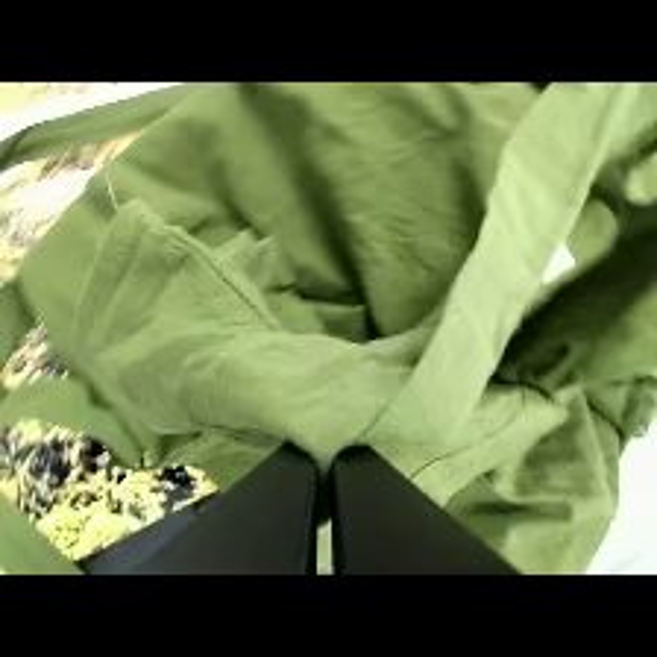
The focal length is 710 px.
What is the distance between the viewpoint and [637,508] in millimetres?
521

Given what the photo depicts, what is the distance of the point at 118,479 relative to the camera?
16.57 inches

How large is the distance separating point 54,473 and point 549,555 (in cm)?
31.2

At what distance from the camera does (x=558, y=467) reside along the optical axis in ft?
1.509

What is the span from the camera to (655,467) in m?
0.528

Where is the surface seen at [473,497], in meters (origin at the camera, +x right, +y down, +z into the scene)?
(0.107, 0.101, 0.452)

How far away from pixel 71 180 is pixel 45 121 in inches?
1.44

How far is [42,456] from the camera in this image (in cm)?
41.0

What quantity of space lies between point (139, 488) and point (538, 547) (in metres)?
0.252

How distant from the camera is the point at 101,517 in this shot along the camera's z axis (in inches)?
16.37

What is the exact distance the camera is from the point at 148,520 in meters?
0.423

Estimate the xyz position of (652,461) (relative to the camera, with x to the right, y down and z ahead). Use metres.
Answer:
(0.260, 0.091, 0.529)

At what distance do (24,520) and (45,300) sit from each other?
12.7 cm

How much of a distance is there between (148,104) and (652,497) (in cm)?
45.1

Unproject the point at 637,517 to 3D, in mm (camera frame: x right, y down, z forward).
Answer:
(245, 131, 520)

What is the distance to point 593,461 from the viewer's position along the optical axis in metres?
0.471

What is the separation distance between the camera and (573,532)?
45.7cm

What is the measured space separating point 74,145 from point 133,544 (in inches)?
9.65
